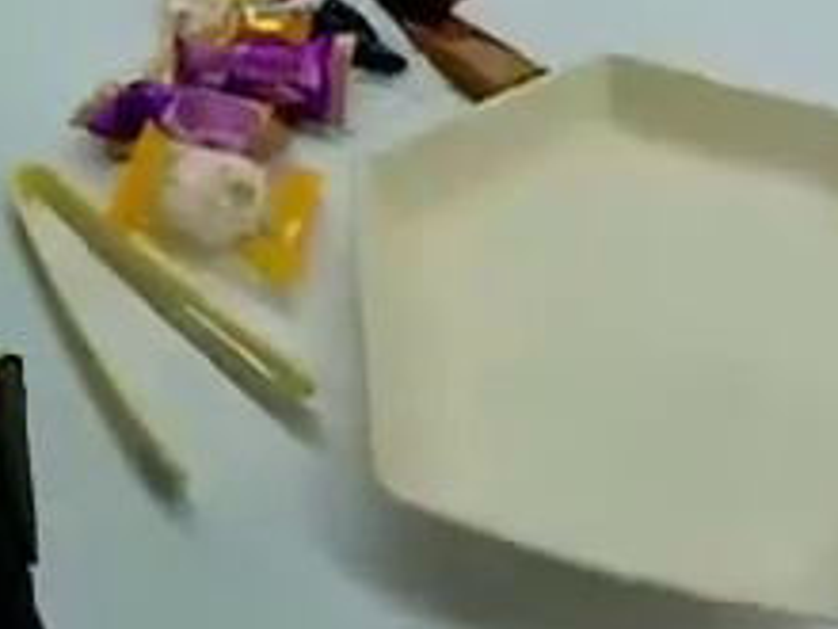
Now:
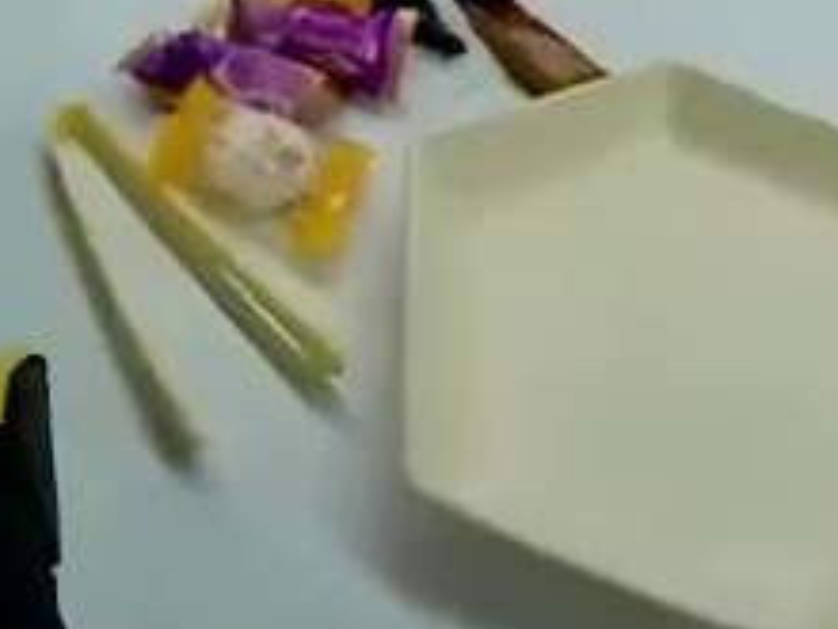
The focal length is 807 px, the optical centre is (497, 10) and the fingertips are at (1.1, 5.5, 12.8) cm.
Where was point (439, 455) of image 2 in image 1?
[409, 462]
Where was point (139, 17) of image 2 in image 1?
[91, 66]
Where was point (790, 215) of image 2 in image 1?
[740, 189]
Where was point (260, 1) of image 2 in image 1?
[202, 42]
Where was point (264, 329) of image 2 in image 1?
[234, 359]
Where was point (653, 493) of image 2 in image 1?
[626, 477]
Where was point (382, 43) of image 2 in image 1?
[324, 69]
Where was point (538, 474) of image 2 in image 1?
[509, 471]
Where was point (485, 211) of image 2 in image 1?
[435, 219]
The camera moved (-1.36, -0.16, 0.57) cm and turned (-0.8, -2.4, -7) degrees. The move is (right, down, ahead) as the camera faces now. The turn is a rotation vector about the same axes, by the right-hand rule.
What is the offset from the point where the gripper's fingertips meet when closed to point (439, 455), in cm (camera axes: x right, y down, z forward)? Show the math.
Match in image 1: (409, 462)
Lens distortion: too large to triangulate
Depth by eye ≈ 17.3 cm
Right of the camera ≈ -1.4 cm
Down from the camera ≈ 10.7 cm
From the fingertips = (right, down, depth) - fingertips = (-1.4, 10.7, 17.3) - (1.1, 5.5, 12.8) = (-2.5, 5.2, 4.5) cm
If I closed now, would that point be between the fingertips? no
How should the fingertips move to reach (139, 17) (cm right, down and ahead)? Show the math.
Match in image 1: (91, 66)
Lens distortion: too large to triangulate
Depth by eye ≈ 32.8 cm
Right of the camera ≈ -15.6 cm
Down from the camera ≈ 0.3 cm
From the fingertips = (right, down, depth) - fingertips = (-15.6, 0.3, 32.8) - (1.1, 5.5, 12.8) = (-16.7, -5.2, 20.0) cm
If I closed now, would that point be between the fingertips? no
